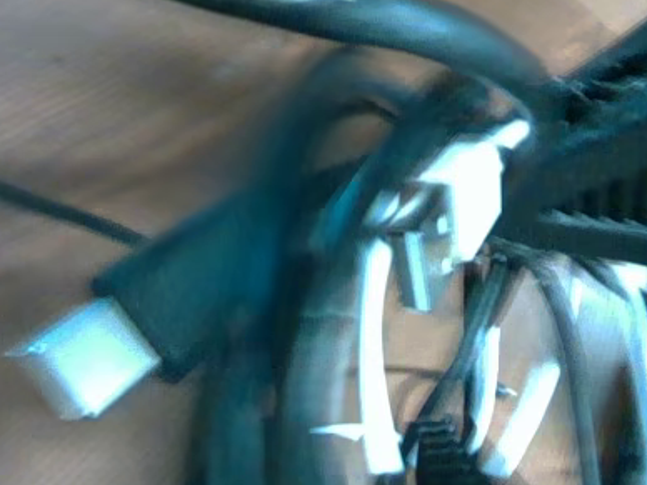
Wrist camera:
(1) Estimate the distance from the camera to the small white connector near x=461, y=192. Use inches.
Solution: about 4.2 inches
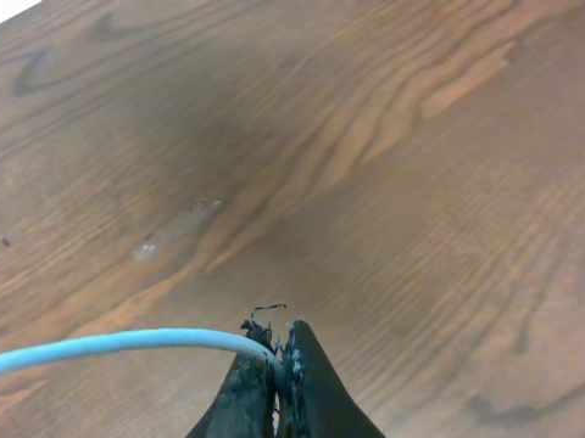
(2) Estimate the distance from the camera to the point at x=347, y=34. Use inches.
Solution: about 14.7 inches
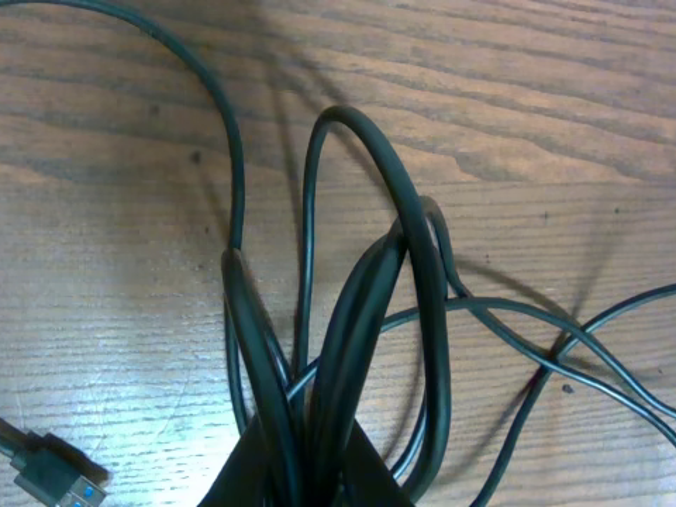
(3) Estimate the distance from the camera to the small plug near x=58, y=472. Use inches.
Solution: about 6.2 inches
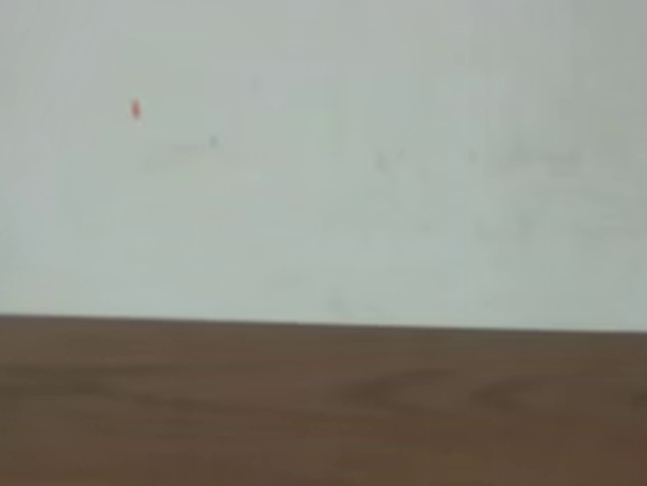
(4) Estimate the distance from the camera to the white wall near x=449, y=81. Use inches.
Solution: about 22.9 inches
